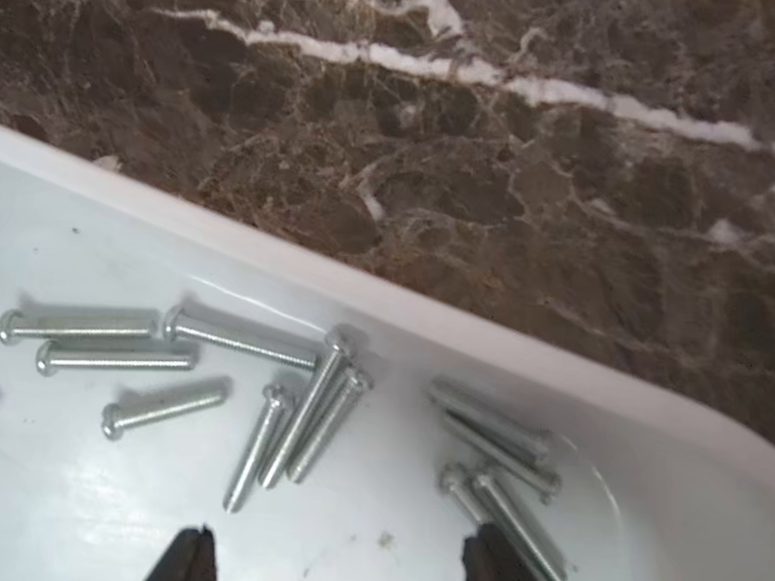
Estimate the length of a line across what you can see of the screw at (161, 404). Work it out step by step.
Real size ≈ 3.8 cm
Edges: (102, 425), (228, 382)
Size in pixels = √((228 - 102)² + (425 - 382)²) = 133 px
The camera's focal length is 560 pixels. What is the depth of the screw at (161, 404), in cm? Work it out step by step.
Depth = focal length · real size / size in pixels = 560 · 3.8 / 133 = 16.0 cm
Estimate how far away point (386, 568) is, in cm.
14.9
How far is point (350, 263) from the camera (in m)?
0.159
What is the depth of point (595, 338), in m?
0.151
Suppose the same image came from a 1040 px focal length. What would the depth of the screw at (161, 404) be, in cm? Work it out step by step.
Depth = focal length · real size / size in pixels = 1040 · 3.8 / 133 = 29.7 cm
